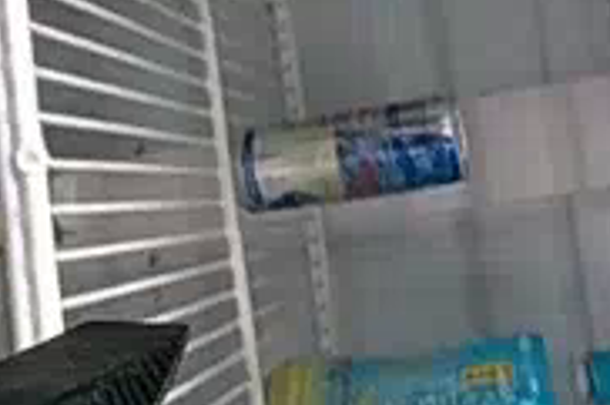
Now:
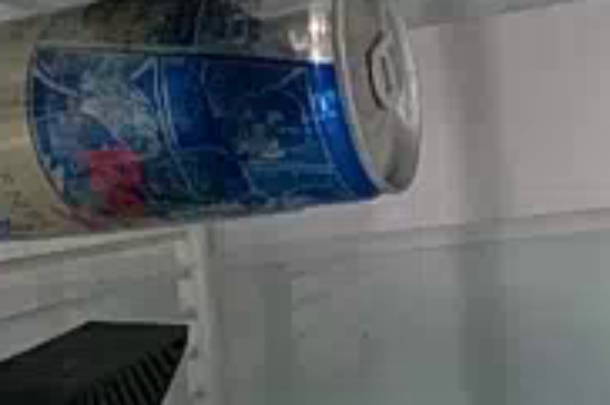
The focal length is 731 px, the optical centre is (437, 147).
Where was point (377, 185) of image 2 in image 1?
[461, 175]
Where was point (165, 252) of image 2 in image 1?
[299, 231]
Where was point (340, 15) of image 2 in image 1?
[449, 116]
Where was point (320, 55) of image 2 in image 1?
[445, 130]
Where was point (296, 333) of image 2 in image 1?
[367, 275]
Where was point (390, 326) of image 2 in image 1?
[422, 267]
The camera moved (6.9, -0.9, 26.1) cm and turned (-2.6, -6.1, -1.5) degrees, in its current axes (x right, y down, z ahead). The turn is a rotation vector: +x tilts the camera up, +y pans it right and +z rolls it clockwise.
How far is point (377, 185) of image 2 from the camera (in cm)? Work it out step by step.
In image 1: (461, 175)
Lens distortion: small
With the camera's turn undone = (461, 175) rotated by (2.6, 6.1, 1.5) degrees = (539, 144)
Disparity in x = 539 - 377 = 162 px
Pixels from centre = 539 - 437 = 102 px
Depth = (focal length × move right - pixels from centre × move ahead) / disparity = (731 × 6.9 - 102 × 26.1) / 162 = (5043.9 - 2662.2) / 162 = 2381.7 / 162 = 14.7 cm
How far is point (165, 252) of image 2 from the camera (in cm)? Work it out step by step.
In image 1: (299, 231)
Lens distortion: small
With the camera's turn undone = (299, 231) rotated by (2.6, 6.1, 1.5) degrees = (377, 194)
Disparity in x = 377 - 165 = 212 px
Pixels from centre = 377 - 437 = -60 px
Depth = (focal length × move right - pixels from centre × move ahead) / disparity = (731 × 6.9 - (-60) × 26.1) / 212 = (5043.9 - (-1566)) / 212 = 6609.9 / 212 = 31.2 cm
